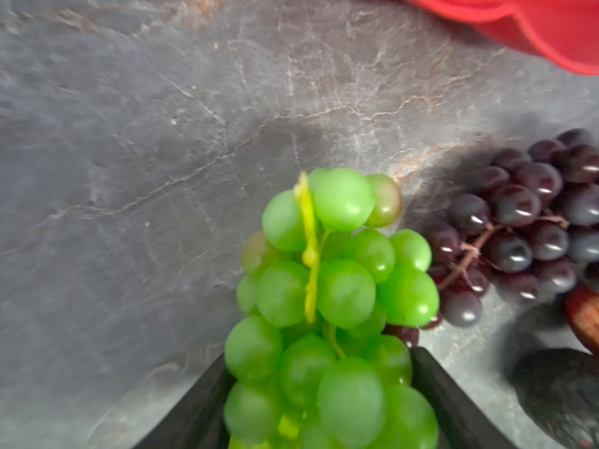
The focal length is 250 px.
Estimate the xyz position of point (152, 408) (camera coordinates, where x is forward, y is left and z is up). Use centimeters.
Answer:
(10.9, 6.0, -7.1)

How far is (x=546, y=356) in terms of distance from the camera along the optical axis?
0.476ft

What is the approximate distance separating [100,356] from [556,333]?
0.893ft

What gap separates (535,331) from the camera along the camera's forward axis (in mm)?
164

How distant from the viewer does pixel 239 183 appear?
0.364 feet

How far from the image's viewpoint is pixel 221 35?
0.105m

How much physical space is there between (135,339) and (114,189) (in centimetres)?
5.6

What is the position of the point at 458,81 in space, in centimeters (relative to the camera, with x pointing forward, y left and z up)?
(13.4, -8.9, 7.5)

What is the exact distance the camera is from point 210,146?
0.107 meters

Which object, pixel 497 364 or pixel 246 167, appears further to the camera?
pixel 497 364

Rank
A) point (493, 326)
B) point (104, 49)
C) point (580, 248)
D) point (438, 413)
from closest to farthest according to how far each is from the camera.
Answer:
point (438, 413), point (104, 49), point (580, 248), point (493, 326)

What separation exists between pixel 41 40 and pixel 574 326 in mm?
303

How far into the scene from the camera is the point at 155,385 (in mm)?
109

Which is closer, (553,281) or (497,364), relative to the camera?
(553,281)

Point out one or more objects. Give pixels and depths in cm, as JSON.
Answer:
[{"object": "grey bench", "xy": [111, 156], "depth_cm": 9.9}]

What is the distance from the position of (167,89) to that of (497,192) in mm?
149

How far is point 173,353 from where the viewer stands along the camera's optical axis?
110 mm

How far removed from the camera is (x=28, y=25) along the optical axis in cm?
9.1
